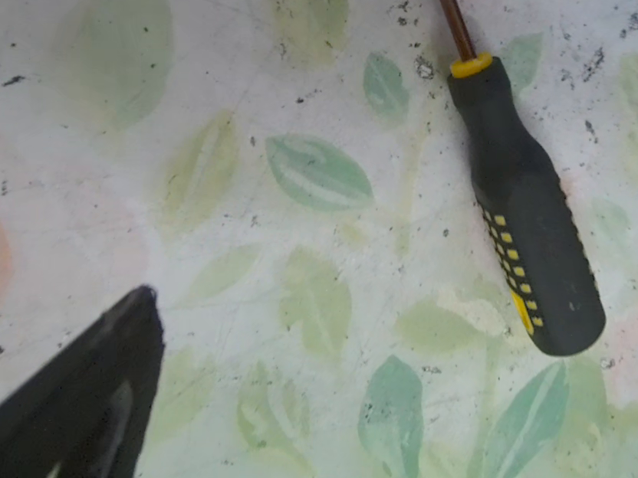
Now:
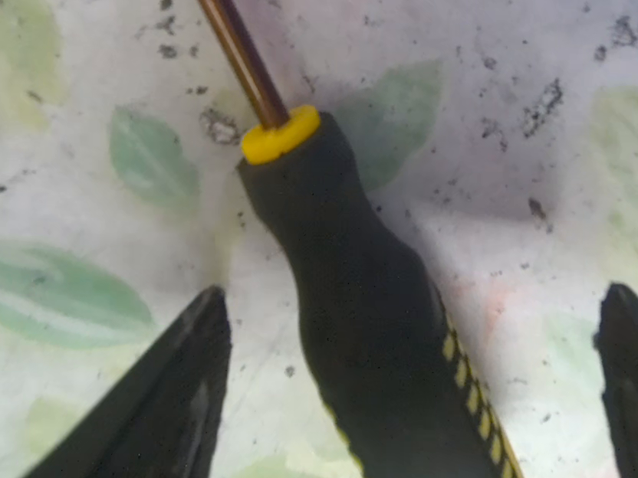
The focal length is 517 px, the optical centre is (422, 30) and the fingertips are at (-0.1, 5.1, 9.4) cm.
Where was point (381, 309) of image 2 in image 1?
[529, 160]
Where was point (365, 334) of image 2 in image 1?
[523, 173]
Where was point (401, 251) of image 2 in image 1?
[530, 136]
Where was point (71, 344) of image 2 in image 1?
[322, 207]
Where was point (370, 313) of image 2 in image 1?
[524, 162]
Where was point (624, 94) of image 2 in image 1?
[635, 58]
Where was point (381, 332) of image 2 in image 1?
[531, 173]
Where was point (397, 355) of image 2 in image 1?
[543, 184]
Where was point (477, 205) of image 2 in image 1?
[557, 123]
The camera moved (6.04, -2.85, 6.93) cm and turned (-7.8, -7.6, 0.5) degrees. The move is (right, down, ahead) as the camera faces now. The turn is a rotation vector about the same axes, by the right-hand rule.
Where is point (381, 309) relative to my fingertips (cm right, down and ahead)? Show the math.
In image 1: (529, 160)
Lens distortion: small
With the camera's turn undone = (529, 160) rotated by (7.8, 7.6, -0.5) degrees = (600, 89)
Shift in y = 89 - 309 = -220 px
Pixels from centre = 89 - 30 = 59 px
Depth = (focal length * move down - pixels from centre * move ahead) / shift = (517 * (-2.85) - 59 * 6.93) / (-220) = (-1473.45 - 408.87) / (-220) = -1882.32 / (-220) = 8.6 cm
Right of the camera ≈ -0.7 cm
Down from the camera ≈ 4.3 cm
From the fingertips = (right, down, depth) - fingertips = (-0.7, 4.3, 8.6) - (-0.1, 5.1, 9.4) = (-0.6, -0.8, -0.8) cm
Between the fingers? maybe
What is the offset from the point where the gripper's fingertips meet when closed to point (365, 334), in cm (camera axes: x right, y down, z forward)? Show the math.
In image 1: (523, 173)
Lens distortion: small
With the camera's turn undone = (523, 173) rotated by (7.8, 7.6, -0.5) degrees = (594, 102)
Shift in y = 102 - 334 = -232 px
Pixels from centre = 102 - 30 = 72 px
Depth = (focal length * move down - pixels from centre * move ahead) / shift = (517 * (-2.85) - 72 * 6.93) / (-232) = (-1473.45 - 498.96) / (-232) = -1972.41 / (-232) = 8.5 cm
Right of the camera ≈ -0.9 cm
Down from the camera ≈ 4.7 cm
From the fingertips = (right, down, depth) - fingertips = (-0.9, 4.7, 8.5) - (-0.1, 5.1, 9.4) = (-0.8, -0.4, -0.9) cm
Between the fingers? yes
